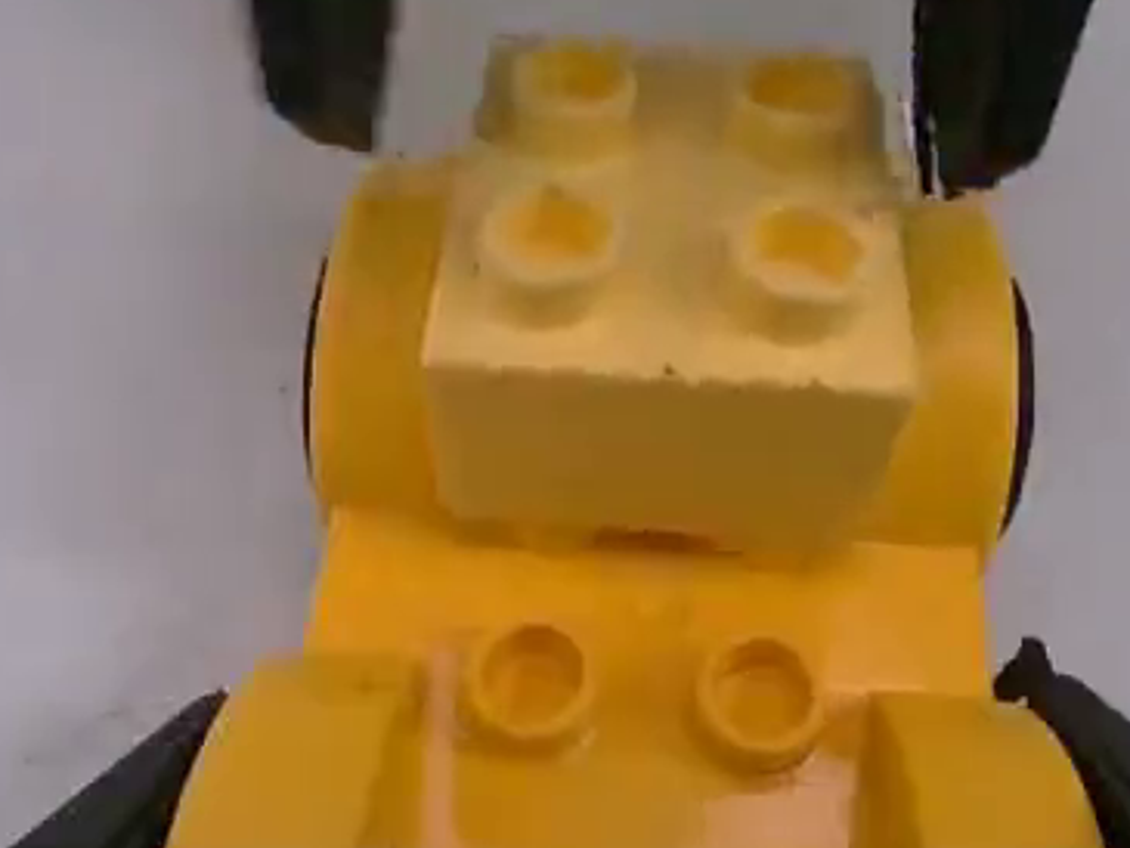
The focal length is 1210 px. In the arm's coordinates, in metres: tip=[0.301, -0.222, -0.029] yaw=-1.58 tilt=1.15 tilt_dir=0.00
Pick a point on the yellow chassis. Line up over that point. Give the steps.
Yellow chassis: pixel (648, 608)
Going straight down, the gripper lands at: (633, 750)
Offset right in the picture ≈ 0.001 m
Offset up in the picture ≈ 0.007 m
Picture right, in the arm's axes = (cos(yaw), sin(yaw)) = (cos(-1.58), sin(-1.58)) = (-0.009, -1.000)
Picture up, in the arm's axes = (-sin(yaw), cos(yaw)) = (1.000, -0.009)
Move = offset right × picture right + offset up × picture up = 0.001 × (-0.009, -1.000) + 0.007 × (1.000, -0.009) = (0.007, -0.001) m
Goal = tip + move = (0.301, -0.222) + (0.007, -0.001) = (0.308, -0.223) m
Length of the move = √(0.007² + (-0.001)²) = 0.007 m
Lined up to begin with (within 0.02 m)? 0.007 < 0.02, so yes
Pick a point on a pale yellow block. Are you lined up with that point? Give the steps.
Pale yellow block: pixel (682, 441)
Going straight down, the gripper lands at: (633, 750)
Offset right in the picture ≈ 0.004 m
Offset up in the picture ≈ 0.012 m
Picture right, in the arm's axes = (cos(yaw), sin(yaw)) = (cos(-1.58), sin(-1.58)) = (-0.009, -1.000)
Picture up, in the arm's axes = (-sin(yaw), cos(yaw)) = (1.000, -0.009)
Move = offset right × picture right + offset up × picture up = 0.004 × (-0.009, -1.000) + 0.012 × (1.000, -0.009) = (0.012, -0.004) m
Goal = tip + move = (0.301, -0.222) + (0.012, -0.004) = (0.313, -0.226) m
Length of the move = √(0.012² + (-0.004)²) = 0.013 m
Lined up (within 0.02 m)? 0.013 < 0.02, so yes
